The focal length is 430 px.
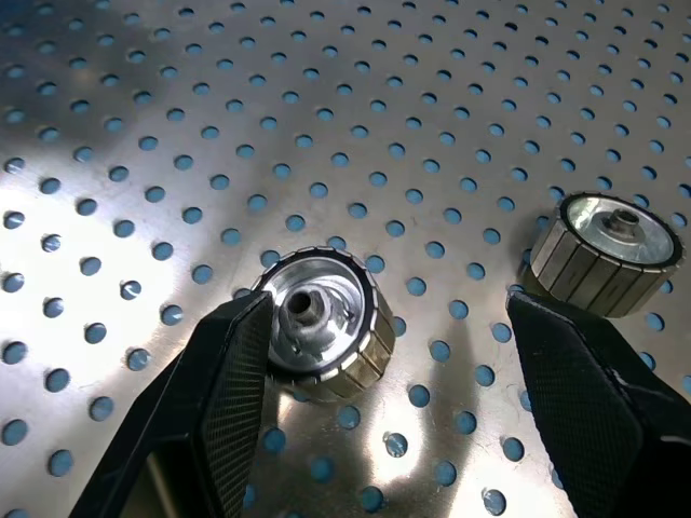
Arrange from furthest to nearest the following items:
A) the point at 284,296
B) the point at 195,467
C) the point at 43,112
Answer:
the point at 43,112
the point at 284,296
the point at 195,467

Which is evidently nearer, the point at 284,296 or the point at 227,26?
the point at 284,296

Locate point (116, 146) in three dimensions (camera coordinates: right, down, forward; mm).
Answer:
(-85, -43, 162)

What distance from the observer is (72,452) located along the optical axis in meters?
0.115

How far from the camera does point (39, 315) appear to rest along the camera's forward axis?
131 millimetres

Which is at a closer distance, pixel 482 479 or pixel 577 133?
pixel 482 479

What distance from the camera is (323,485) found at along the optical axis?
115mm

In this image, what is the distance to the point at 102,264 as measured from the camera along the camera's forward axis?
0.140m

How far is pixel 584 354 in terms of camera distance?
71 mm

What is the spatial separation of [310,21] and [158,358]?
0.535 feet

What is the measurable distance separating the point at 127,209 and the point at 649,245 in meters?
0.171

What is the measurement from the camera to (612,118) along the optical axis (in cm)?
18.5

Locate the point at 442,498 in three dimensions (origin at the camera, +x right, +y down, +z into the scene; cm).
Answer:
(2.8, 6.5, 11.5)

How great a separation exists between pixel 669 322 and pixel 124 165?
0.657 ft

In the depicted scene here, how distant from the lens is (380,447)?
11.9cm

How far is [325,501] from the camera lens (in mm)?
113

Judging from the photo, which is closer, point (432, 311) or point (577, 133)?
point (432, 311)

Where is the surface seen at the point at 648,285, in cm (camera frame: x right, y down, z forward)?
(9.3, 0.8, 12.5)

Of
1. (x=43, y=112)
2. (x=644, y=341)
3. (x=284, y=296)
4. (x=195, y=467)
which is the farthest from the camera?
(x=43, y=112)

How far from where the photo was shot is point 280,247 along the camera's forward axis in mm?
147

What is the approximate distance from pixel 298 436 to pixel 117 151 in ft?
0.406

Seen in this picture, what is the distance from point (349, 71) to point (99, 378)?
0.498 feet

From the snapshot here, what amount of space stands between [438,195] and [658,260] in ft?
0.234
